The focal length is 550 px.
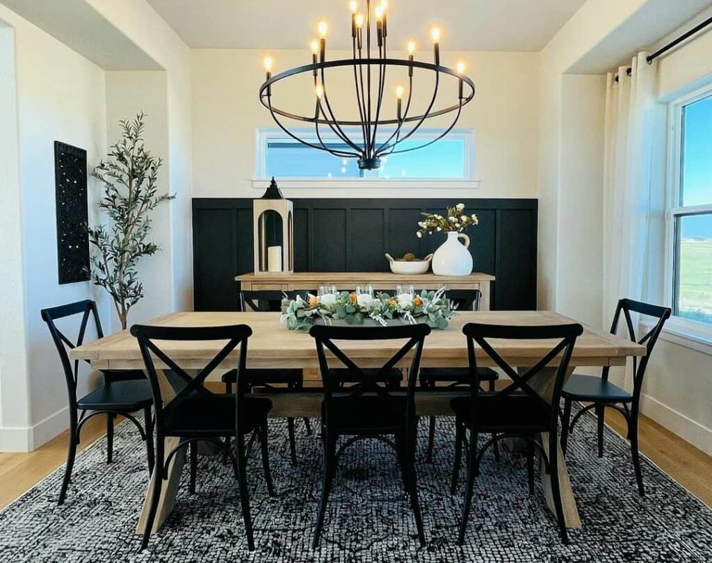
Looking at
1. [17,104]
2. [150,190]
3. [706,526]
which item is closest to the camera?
[706,526]

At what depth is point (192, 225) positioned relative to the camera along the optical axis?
489 cm

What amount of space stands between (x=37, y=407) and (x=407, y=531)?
2399 mm

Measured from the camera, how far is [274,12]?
402 cm

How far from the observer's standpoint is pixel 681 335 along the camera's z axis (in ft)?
11.3

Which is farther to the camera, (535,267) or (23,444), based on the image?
(535,267)

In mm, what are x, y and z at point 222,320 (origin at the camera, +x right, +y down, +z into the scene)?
(-760, 220, 3162)

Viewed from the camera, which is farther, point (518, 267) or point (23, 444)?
point (518, 267)

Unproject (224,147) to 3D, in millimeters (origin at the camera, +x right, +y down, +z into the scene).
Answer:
(-1155, -1179, 4883)

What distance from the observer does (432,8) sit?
155 inches

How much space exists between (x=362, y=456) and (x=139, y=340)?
1536 millimetres

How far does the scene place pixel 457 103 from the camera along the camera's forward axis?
16.4 feet

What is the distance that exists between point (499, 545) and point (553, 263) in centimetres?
281

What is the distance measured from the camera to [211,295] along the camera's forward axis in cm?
497

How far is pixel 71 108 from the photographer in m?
3.77

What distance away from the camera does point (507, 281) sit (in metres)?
4.97

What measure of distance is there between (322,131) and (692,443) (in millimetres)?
3669

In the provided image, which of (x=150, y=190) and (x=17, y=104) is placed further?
(x=150, y=190)

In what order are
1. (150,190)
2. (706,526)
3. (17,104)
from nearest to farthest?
(706,526)
(17,104)
(150,190)

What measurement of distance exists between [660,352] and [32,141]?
420cm

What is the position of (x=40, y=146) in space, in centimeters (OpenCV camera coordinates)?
(-193, -83, 340)

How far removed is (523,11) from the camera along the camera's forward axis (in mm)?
3982

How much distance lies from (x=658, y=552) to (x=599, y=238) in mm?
2813
